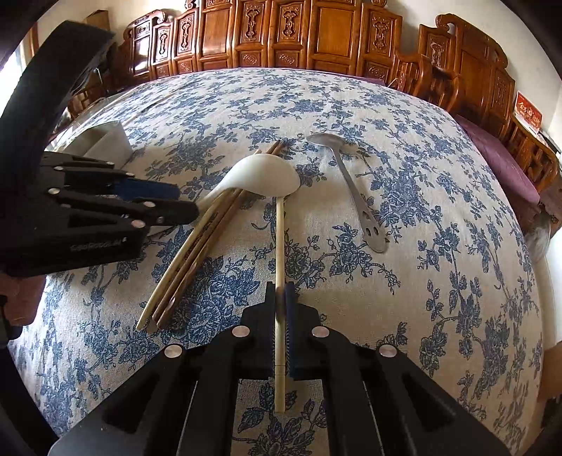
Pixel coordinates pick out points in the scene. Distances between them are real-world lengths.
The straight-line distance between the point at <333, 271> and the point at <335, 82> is 46.4 cm.
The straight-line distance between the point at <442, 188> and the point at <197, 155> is 27.7 cm.
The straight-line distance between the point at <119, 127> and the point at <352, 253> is 29.2 cm.
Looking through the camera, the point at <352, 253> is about 14.4 cm away.
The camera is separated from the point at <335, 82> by 39.2 cm.
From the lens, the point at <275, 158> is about 16.9 cm away.
